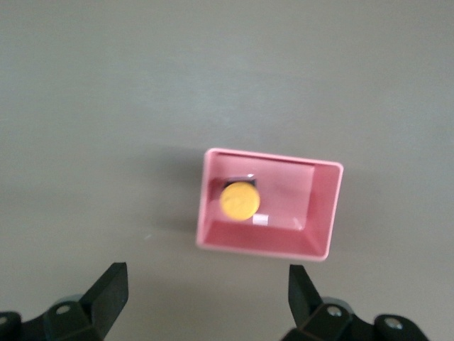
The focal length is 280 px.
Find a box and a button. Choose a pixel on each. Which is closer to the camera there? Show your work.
Box: at (323, 214), depth ≈ 31.6 cm
Button: at (239, 201), depth ≈ 27.4 cm
Compare the depths: 27.4 < 31.6
Closer: button
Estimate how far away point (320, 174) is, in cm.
33.3
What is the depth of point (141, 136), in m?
0.350
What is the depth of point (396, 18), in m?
0.330
